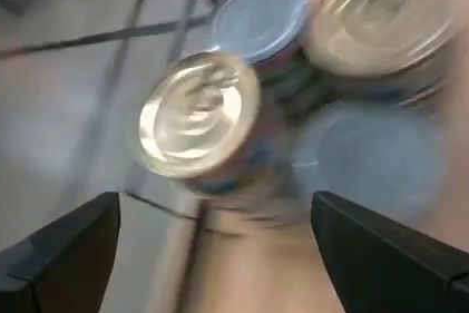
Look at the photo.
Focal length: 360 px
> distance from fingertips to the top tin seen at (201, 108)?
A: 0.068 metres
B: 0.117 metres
B: 0.117 metres
